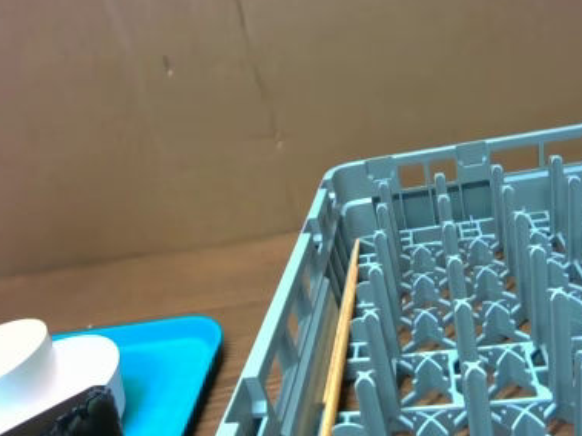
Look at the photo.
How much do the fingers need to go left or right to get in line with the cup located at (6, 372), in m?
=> left by 0.223
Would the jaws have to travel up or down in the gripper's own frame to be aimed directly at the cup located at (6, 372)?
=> down
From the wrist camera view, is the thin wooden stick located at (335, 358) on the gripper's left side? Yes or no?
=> yes
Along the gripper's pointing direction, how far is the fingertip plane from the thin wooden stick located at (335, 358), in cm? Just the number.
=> 21.6
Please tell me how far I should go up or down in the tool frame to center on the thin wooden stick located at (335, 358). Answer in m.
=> down by 0.161
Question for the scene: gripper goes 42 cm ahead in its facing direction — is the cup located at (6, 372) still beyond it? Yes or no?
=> no
